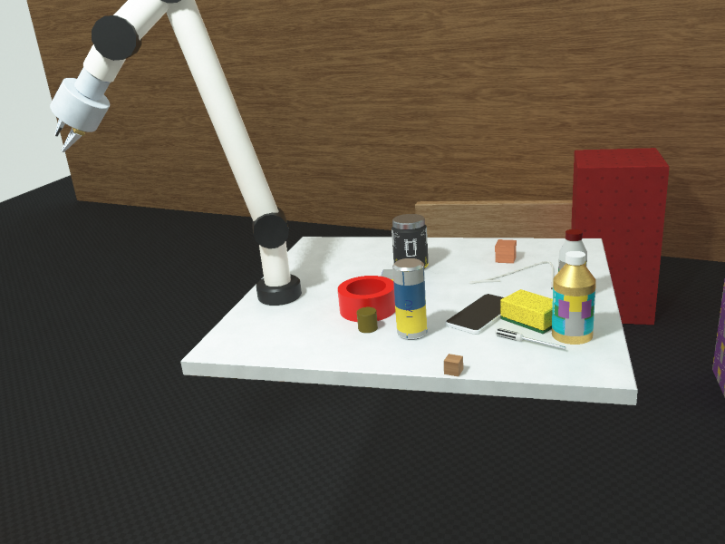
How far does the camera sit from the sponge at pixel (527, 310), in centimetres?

112

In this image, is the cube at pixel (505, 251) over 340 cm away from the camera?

no

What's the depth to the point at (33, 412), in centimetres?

253

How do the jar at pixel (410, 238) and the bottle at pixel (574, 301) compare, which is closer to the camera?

bottle

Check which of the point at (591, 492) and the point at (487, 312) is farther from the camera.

point at (591, 492)

